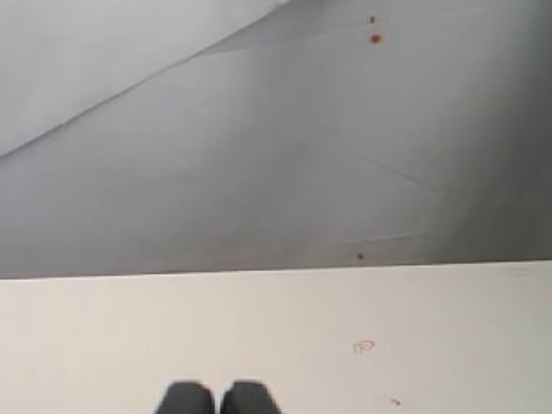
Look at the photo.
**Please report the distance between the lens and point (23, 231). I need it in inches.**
Approximately 38.5 in.

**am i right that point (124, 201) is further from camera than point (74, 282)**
yes

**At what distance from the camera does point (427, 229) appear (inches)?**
The depth is 38.7 in.

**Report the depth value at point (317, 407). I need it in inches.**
About 20.5 in.

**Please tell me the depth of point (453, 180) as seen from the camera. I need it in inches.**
37.7 in or so.

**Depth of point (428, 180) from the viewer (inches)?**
Somewhere near 37.8 in.

